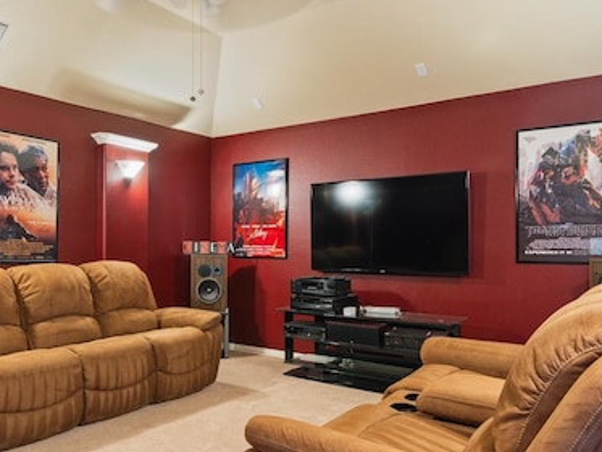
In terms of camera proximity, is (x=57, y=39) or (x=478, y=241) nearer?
(x=57, y=39)

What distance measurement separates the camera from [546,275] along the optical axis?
15.4ft

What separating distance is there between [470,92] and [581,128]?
954 mm

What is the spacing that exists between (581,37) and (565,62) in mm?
246

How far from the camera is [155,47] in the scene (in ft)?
16.1

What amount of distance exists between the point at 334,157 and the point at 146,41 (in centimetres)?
226

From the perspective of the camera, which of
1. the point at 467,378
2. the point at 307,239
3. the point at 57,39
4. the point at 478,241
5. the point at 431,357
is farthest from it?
the point at 307,239

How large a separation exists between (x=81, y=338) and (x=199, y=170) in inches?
116

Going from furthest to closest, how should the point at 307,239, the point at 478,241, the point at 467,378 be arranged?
the point at 307,239 → the point at 478,241 → the point at 467,378

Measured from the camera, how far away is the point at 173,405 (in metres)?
3.92

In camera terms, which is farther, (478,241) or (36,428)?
(478,241)

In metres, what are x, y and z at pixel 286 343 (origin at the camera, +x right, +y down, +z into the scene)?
(-0.17, 1.20, 5.32)

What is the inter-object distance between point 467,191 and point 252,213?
2458mm

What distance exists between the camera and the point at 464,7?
435 cm

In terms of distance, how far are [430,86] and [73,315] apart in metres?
3.79

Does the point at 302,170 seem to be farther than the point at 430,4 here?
Yes

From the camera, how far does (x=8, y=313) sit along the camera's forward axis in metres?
3.61

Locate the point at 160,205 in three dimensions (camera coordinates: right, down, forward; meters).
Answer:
(-1.62, -0.23, 5.84)

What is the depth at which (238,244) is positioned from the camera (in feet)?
20.8

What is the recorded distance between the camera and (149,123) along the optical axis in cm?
572

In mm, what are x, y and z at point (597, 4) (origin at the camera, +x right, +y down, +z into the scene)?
(2049, -1546, 4098)

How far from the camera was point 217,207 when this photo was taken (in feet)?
21.5

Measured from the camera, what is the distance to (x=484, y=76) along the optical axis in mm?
4879
